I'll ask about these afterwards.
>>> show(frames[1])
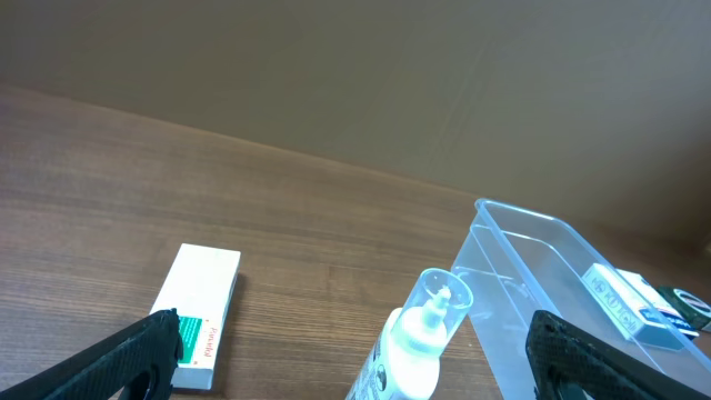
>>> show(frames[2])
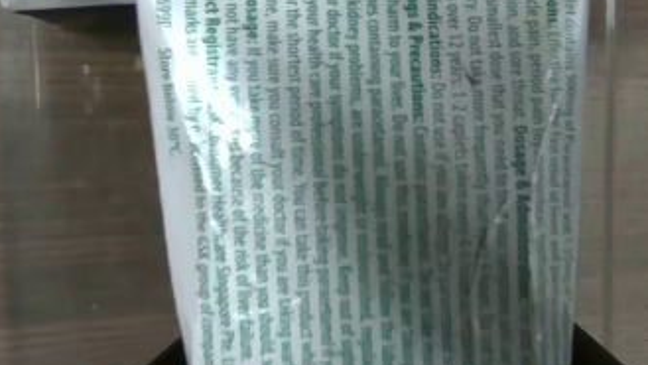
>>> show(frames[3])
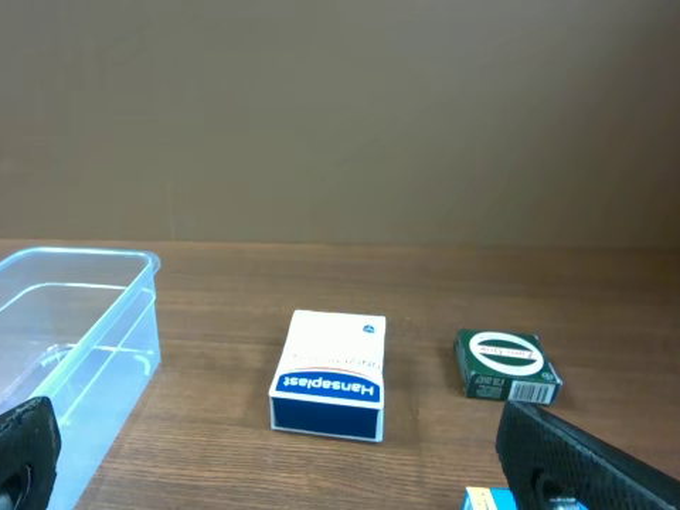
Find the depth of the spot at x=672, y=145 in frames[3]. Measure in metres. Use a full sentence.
The spot at x=672, y=145 in frames[3] sits 0.584 meters from the camera.

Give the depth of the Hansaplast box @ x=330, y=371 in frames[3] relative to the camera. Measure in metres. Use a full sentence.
The camera sees the Hansaplast box @ x=330, y=371 in frames[3] at a depth of 0.333 meters.

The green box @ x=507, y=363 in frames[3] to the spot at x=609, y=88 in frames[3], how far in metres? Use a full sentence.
The distance separating the green box @ x=507, y=363 in frames[3] and the spot at x=609, y=88 in frames[3] is roughly 0.371 meters.

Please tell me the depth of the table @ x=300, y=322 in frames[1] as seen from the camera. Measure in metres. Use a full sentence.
Measured from the camera, the table @ x=300, y=322 in frames[1] is 0.312 meters away.

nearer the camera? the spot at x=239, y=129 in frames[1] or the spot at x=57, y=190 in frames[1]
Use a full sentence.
Of the spot at x=239, y=129 in frames[1] and the spot at x=57, y=190 in frames[1], the lower depth value goes to the spot at x=57, y=190 in frames[1].

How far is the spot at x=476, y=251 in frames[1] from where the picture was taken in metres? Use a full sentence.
In camera coordinates, the spot at x=476, y=251 in frames[1] has a depth of 0.383 meters.

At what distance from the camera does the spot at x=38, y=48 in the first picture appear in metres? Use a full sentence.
The distance from the camera to the spot at x=38, y=48 in the first picture is 0.485 meters.

